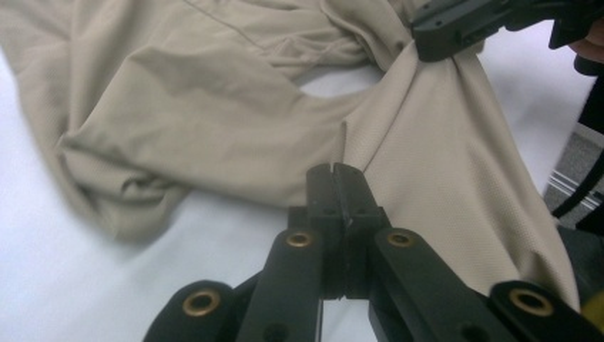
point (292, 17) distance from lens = 259 mm
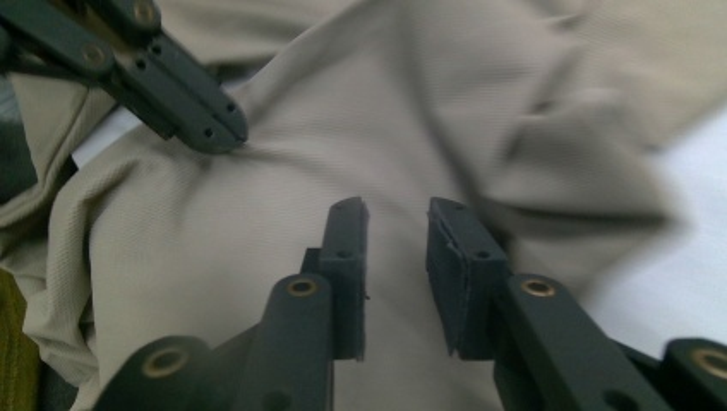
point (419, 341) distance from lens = 93 mm
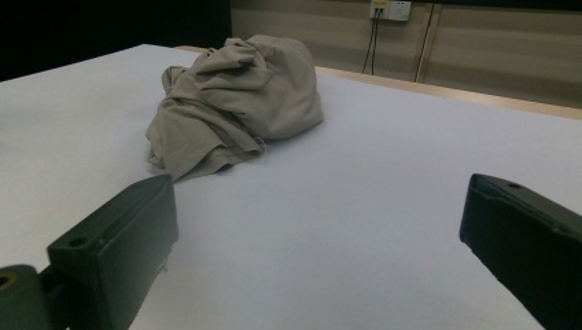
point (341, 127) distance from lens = 328 mm
